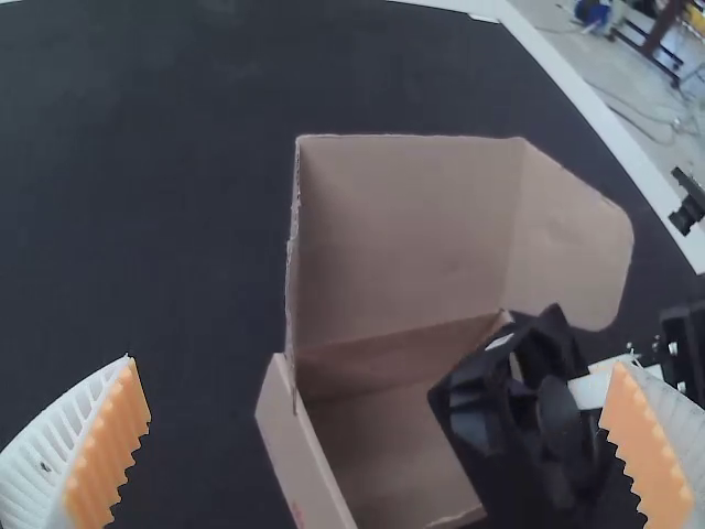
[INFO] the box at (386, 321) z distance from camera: 37.4 cm
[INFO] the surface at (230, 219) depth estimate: 51.8 cm
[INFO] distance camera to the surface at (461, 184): 35.7 cm
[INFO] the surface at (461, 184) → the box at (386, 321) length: 9.5 cm
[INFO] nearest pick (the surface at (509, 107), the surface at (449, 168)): the surface at (449, 168)
